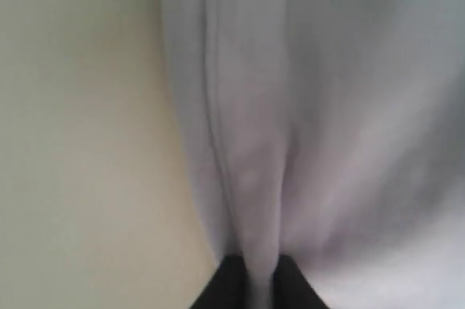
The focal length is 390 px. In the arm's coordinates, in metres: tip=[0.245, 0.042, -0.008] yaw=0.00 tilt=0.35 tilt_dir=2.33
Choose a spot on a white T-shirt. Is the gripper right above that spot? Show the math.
White T-shirt: at (256, 208)
Spot straight below the gripper: (260, 287)
Gap right in the image: about -0.001 m
Gap up in the image: about 0.025 m
Image right, in the arm's axes = (cos(yaw), sin(yaw)) = (cos(0.00), sin(0.00)) = (1.000, 0.000)
Image up, in the arm's axes = (-sin(yaw), cos(yaw)) = (0.000, 1.000)
Move = gap right * image right + gap up * image up = -0.001 * (1.000, 0.000) + 0.025 * (0.000, 1.000) = (-0.001, 0.025) m
New position = tip + move = (0.245, 0.042) + (-0.001, 0.025) = (0.244, 0.067) m
Distance to move = sqrt((-0.001)^2 + 0.025^2) = 0.025 m
Lined up (within 0.02 m)? 0.025 >= 0.02, so no
